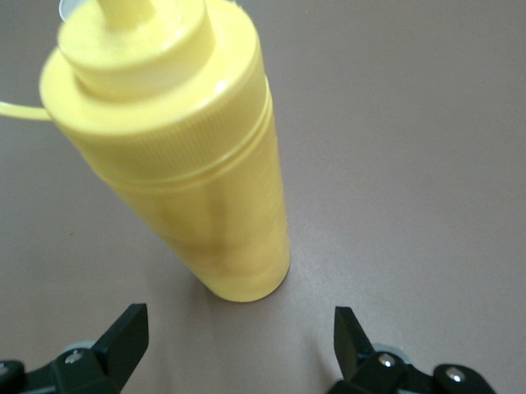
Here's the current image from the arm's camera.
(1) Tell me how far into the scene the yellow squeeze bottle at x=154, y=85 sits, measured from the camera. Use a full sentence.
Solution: The distance from the camera to the yellow squeeze bottle at x=154, y=85 is 0.075 m.
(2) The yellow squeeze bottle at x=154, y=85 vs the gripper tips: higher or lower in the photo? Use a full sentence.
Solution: The yellow squeeze bottle at x=154, y=85 is higher in the photo.
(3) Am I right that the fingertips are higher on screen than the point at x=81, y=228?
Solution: No.
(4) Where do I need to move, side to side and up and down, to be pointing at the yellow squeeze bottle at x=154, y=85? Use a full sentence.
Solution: Along its own axes, the gripper should go toward the yellow squeeze bottle at x=154, y=85 by 0.016 m left and 0.096 m up.
